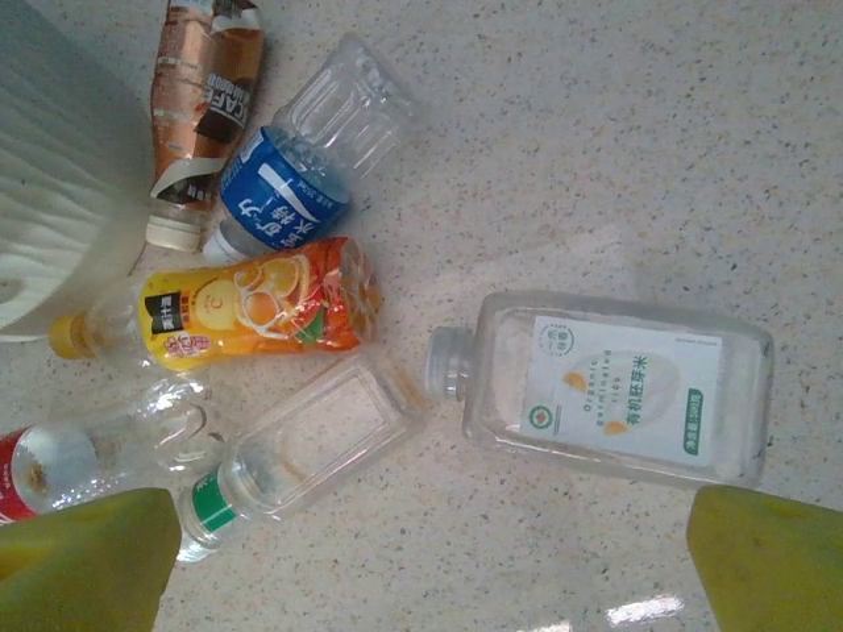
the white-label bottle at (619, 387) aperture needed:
8.3 centimetres
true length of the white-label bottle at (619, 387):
13.7 centimetres
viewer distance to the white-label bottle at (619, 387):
24.5 centimetres
